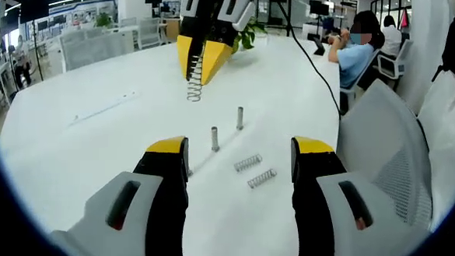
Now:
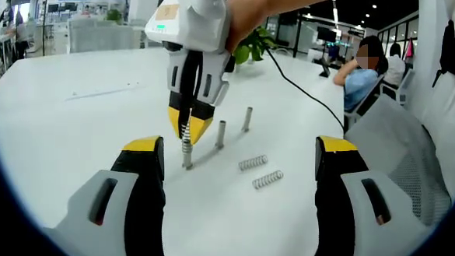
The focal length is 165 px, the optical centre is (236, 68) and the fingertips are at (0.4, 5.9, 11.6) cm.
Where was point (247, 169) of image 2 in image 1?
[243, 169]
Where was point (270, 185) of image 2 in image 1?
[265, 183]
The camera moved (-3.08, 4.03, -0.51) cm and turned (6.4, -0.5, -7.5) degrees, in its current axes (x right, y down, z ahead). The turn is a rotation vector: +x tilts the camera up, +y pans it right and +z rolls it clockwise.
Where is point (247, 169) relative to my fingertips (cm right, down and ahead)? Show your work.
Same point in image 1: (243, 169)
Lens distortion: too large to triangulate
Depth by eye ≈ 24.2 cm
Right of the camera ≈ 2.0 cm
Down from the camera ≈ 17.2 cm
Offset = (right, down, depth) - fingertips = (2.0, 17.2, 24.2) - (0.4, 5.9, 11.6) = (1.6, 11.3, 12.6) cm
Between the fingers? no
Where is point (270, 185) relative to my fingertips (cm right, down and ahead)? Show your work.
Same point in image 1: (265, 183)
Lens distortion: too large to triangulate
Depth by eye ≈ 21.0 cm
Right of the camera ≈ 5.5 cm
Down from the camera ≈ 18.7 cm
Offset = (right, down, depth) - fingertips = (5.5, 18.7, 21.0) - (0.4, 5.9, 11.6) = (5.1, 12.8, 9.4) cm
Between the fingers? no
